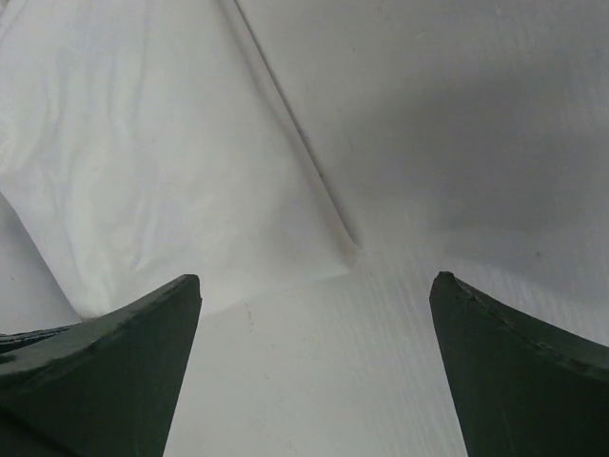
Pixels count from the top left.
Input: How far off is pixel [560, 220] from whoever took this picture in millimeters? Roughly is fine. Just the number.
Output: 138
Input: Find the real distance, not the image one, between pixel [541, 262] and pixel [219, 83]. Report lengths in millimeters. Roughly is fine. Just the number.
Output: 156
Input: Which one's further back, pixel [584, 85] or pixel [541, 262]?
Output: pixel [541, 262]
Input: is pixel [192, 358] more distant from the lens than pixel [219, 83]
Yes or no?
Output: Yes.
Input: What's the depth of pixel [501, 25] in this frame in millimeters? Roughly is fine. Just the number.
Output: 127
